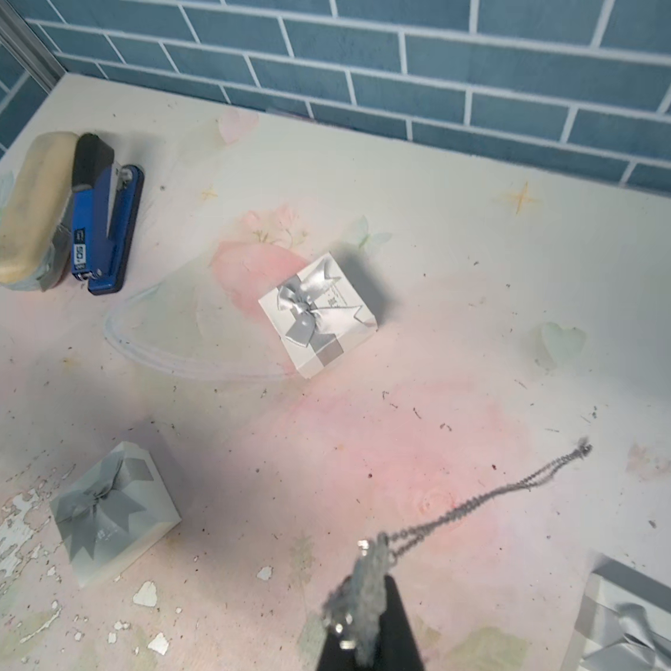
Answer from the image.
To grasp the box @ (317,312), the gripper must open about 71 mm.
